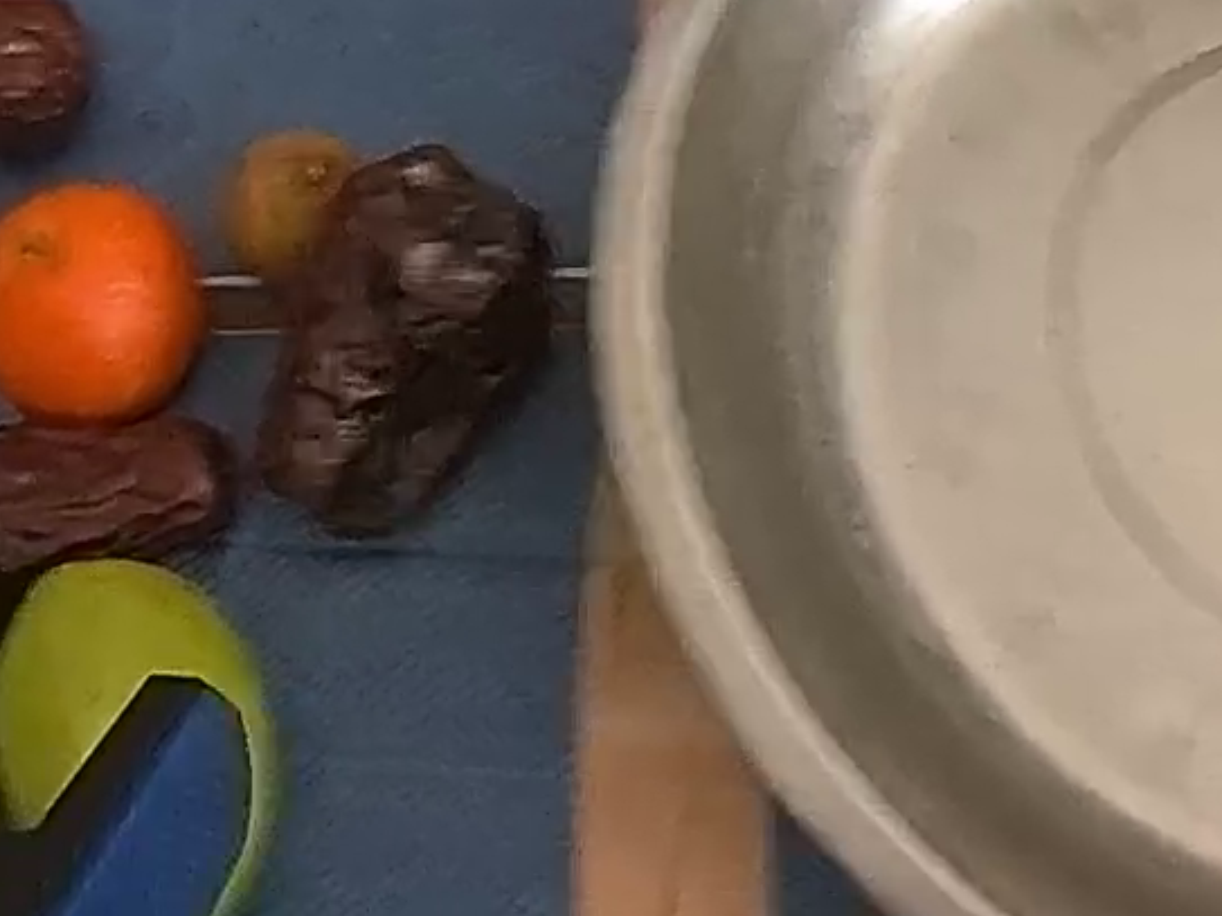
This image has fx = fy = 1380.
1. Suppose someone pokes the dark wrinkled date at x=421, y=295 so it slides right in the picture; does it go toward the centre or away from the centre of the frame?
toward the centre
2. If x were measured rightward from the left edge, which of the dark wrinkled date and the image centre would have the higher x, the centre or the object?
the centre
